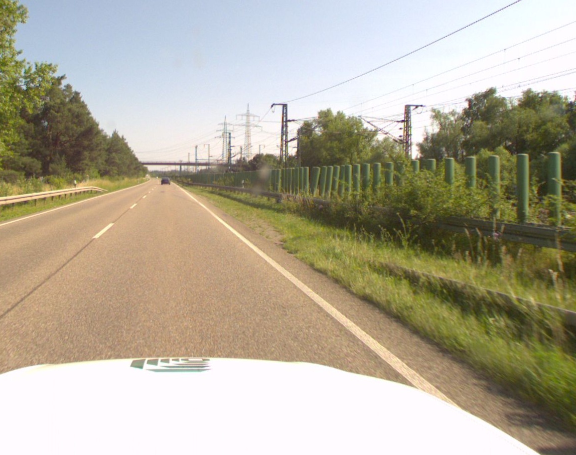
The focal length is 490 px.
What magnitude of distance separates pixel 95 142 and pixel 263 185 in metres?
45.2

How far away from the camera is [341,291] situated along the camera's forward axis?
6774mm

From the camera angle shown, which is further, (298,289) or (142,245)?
(142,245)

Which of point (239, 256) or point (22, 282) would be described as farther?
point (239, 256)

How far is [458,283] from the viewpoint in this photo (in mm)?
6107

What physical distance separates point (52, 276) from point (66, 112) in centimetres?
6354

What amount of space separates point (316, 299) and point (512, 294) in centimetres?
203

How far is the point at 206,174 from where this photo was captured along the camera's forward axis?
56.8 metres

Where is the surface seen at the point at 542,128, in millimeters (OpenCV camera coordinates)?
(29725, -12487, 68653)

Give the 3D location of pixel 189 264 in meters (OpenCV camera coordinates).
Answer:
(-1.74, 0.64, 8.39)

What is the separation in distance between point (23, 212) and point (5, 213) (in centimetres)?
76

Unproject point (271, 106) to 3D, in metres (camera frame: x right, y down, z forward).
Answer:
(-2.07, -12.75, 52.32)

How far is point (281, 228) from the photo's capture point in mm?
14498

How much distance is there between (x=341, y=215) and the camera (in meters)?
15.2

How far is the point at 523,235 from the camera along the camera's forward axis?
9.55 metres

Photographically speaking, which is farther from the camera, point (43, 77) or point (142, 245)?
point (43, 77)

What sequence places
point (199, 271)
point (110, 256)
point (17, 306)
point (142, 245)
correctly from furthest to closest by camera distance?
point (142, 245)
point (110, 256)
point (199, 271)
point (17, 306)

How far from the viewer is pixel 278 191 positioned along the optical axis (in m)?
26.3

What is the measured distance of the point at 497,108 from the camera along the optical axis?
3467 inches

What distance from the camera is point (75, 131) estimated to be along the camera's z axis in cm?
6220

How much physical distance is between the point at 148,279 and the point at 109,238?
5.11 m

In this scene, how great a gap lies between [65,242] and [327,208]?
898 cm

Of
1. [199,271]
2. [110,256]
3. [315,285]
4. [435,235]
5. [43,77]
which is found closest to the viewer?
[315,285]
